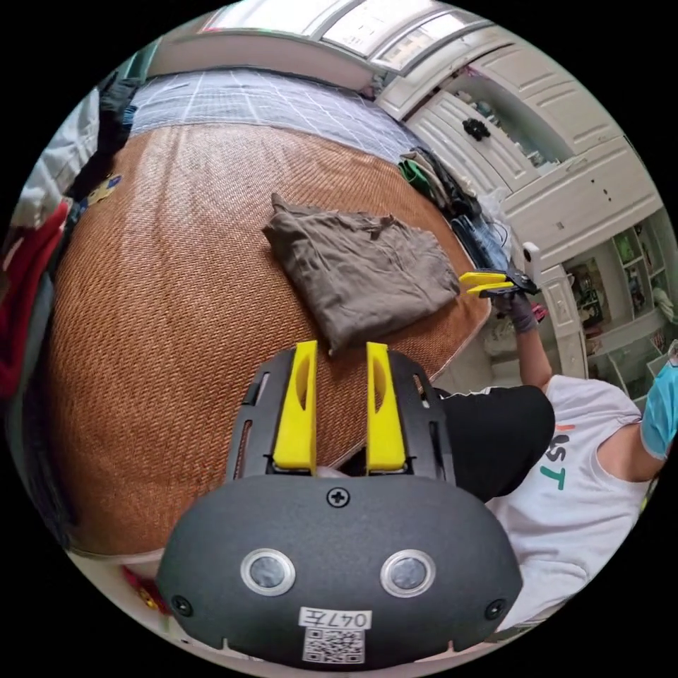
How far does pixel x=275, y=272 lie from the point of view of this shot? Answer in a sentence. Seen from the camera, pixel x=275, y=272 lies at a depth of 689 mm.
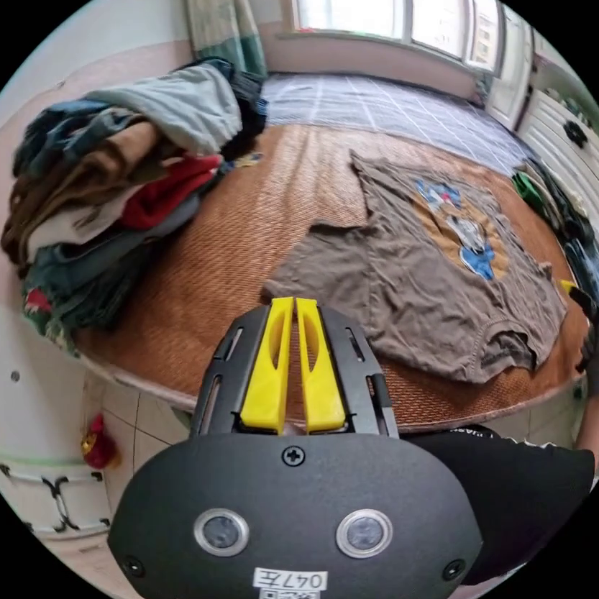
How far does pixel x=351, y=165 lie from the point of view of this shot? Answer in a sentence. Seen from the camera, pixel x=351, y=165 lies at a depth of 1180 mm.
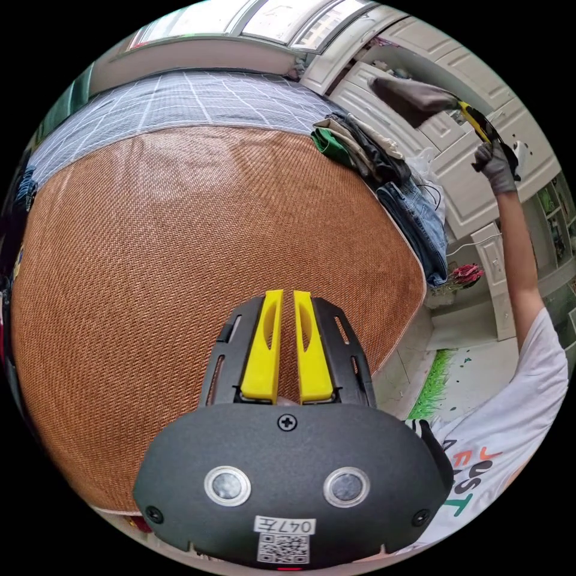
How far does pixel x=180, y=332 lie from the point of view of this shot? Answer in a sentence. Seen from the camera, pixel x=180, y=332 lies at a depth of 489 mm.
